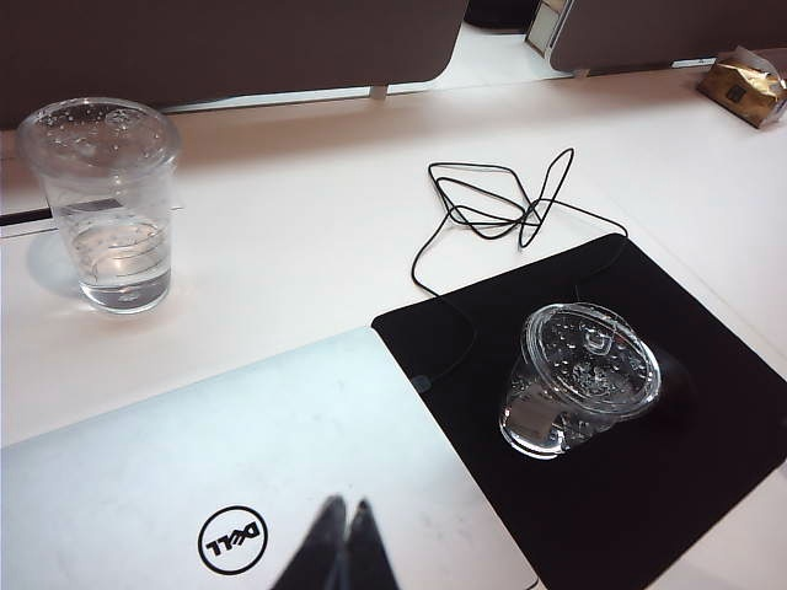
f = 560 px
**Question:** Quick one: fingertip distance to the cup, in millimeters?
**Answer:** 303 mm.

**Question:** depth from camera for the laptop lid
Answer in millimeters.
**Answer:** 358 mm.

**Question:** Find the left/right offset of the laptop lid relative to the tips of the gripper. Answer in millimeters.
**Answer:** Left 149 mm.

